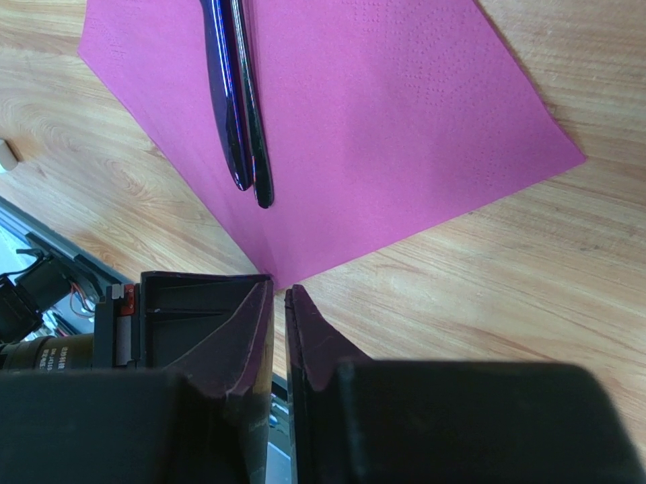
How much extra depth does the utensils near (238, 101) have over the spot at (636, 118)? [mm]
74 millimetres

What's the range from the camera to the spot at (391, 143)? [mm]
174 millimetres

What depth would a depth sensor at the camera report for the spot at (478, 46)? [mm]
136 millimetres

If you stretched a string from the spot at (391, 143) straight to the utensils near (238, 101), how long would it be? [mm]
76 millimetres

